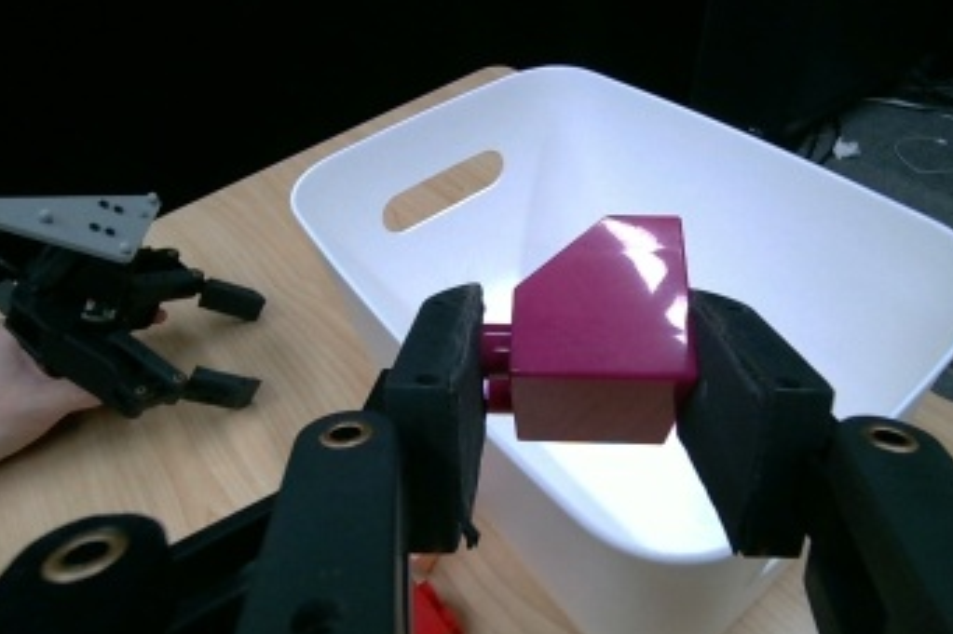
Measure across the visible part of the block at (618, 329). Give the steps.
Physical span: about 2.9 cm
Edges: (510, 329), (688, 329)
Span in the image = 688 - 510 = 178 px
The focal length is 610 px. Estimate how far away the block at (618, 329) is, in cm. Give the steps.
Distance = focal length * physical span / span in the image = 610 * 2.9 / 178 = 9.9 cm
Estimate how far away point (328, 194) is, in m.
0.304
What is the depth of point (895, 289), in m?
0.247
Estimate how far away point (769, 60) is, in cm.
142.2
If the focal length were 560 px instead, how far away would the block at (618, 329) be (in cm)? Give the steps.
Distance = focal length * physical span / span in the image = 560 * 2.9 / 178 = 9.1 cm
